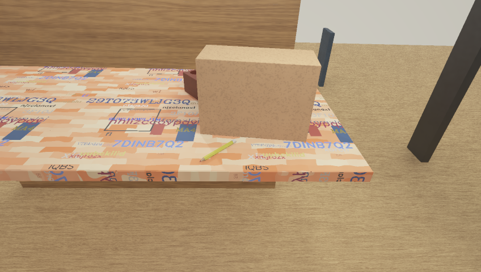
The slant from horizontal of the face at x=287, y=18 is 90°.
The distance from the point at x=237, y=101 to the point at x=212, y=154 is 12.9 cm.
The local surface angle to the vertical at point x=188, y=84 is 0°.
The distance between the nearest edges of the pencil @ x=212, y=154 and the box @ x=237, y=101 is 2.0 cm.
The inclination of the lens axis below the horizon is 33°.
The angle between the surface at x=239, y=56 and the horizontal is 0°.
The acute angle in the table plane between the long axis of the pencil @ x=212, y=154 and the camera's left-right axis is 48°.
